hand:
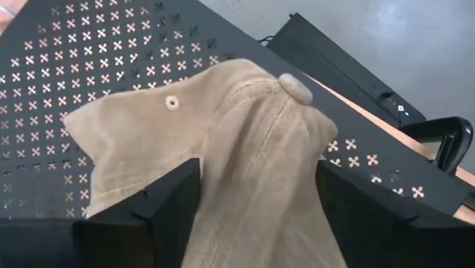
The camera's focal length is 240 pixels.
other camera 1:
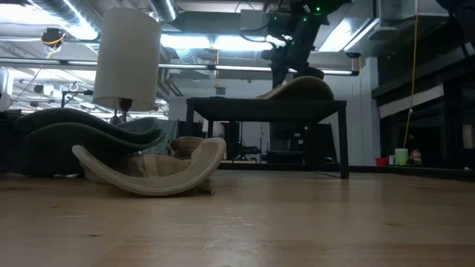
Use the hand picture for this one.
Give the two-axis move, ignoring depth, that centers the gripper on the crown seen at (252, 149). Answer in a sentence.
That's 0.4 centimetres to the left and 1.1 centimetres up.

